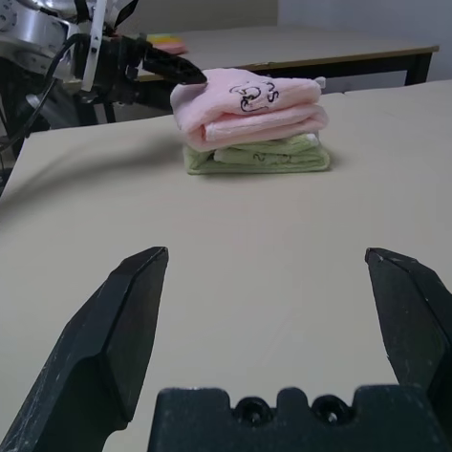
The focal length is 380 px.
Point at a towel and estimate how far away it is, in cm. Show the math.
Location: (243, 107)
Endpoints: (175, 116), (320, 91)
Size in the image = √((320 − 175)² + (116 − 91)²) = 147 px
Actual size ≈ 16.7 cm
Distance from the camera = focal length × actual size ÷ size in the image = 380 × 16.7 ÷ 147 = 43.2 cm
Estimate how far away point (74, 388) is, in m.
0.07
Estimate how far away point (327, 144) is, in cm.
53.6
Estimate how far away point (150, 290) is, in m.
0.11
